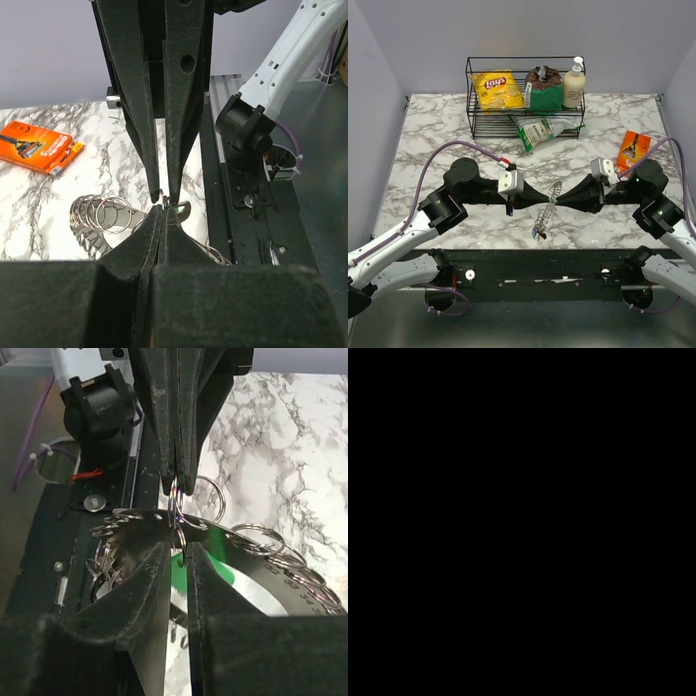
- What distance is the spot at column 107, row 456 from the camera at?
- about 55.4 cm
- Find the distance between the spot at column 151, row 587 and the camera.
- about 10.5 cm
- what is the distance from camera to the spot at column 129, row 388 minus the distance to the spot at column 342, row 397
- about -18.9 cm
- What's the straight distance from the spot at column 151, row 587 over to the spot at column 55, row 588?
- about 39.0 cm
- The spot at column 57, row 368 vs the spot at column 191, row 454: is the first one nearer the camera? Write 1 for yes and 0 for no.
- 0
